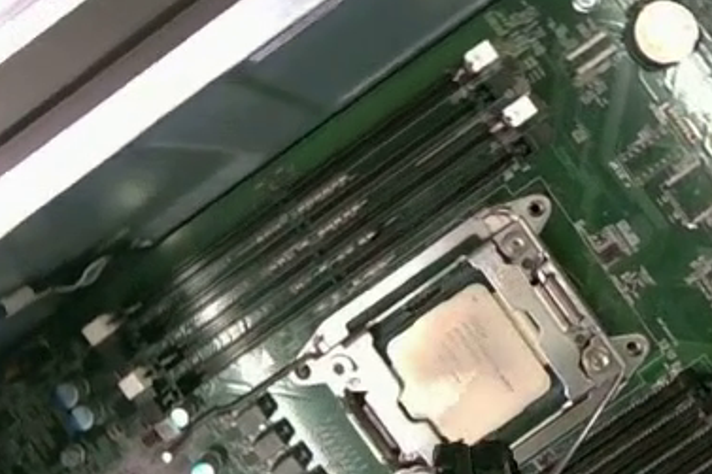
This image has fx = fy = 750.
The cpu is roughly 4.4 cm across.
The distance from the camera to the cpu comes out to 23.9 cm.
